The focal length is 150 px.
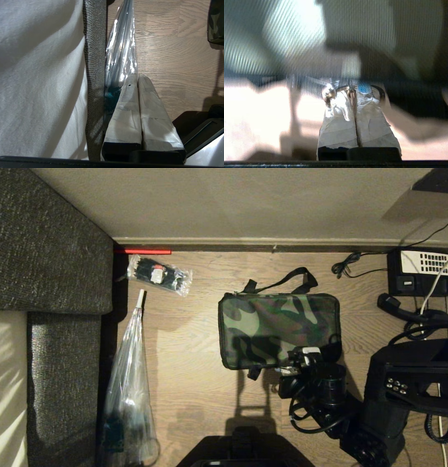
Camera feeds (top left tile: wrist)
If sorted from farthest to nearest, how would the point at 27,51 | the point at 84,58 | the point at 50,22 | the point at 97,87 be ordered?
the point at 97,87 → the point at 84,58 → the point at 50,22 → the point at 27,51

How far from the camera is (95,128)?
0.344 metres

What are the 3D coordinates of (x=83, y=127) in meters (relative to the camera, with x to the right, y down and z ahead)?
(-0.043, 0.068, 0.238)

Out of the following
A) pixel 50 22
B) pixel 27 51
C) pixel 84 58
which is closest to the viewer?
pixel 27 51

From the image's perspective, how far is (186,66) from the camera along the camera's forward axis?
54.9 centimetres

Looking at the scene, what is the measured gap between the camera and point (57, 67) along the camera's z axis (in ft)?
0.556

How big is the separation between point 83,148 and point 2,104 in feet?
0.598

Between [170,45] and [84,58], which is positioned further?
[170,45]

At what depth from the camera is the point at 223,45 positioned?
525 millimetres

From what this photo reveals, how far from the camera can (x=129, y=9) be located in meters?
0.530

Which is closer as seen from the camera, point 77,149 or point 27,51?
point 27,51

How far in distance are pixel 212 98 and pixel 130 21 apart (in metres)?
0.421

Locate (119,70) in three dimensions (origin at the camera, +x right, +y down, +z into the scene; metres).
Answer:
(0.024, -0.045, 0.520)

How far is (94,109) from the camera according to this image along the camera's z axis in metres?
0.331

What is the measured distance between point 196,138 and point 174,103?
228 mm

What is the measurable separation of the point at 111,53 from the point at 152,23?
0.188 metres

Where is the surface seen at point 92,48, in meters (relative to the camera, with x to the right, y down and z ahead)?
(-0.036, -0.068, 0.292)

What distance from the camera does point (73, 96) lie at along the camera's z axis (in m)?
0.203

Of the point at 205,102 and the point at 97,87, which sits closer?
the point at 97,87

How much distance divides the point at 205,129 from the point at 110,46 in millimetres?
378

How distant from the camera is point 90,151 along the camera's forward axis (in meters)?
0.307

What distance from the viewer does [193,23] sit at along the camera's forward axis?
53.2cm

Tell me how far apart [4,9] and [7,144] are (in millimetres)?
84
